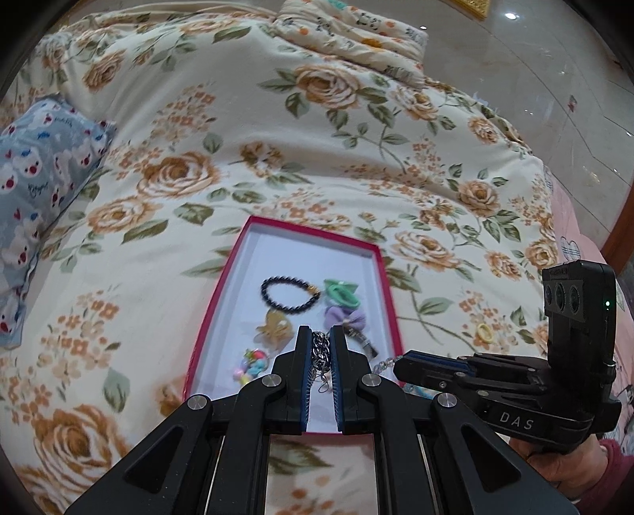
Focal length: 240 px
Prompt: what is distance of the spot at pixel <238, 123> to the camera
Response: About 0.439 m.

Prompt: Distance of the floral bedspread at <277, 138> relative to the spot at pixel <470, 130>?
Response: About 0.610 m.

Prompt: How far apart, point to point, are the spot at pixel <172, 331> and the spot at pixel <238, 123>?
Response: About 0.442 m.

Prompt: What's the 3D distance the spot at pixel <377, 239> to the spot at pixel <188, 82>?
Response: About 0.543 m.

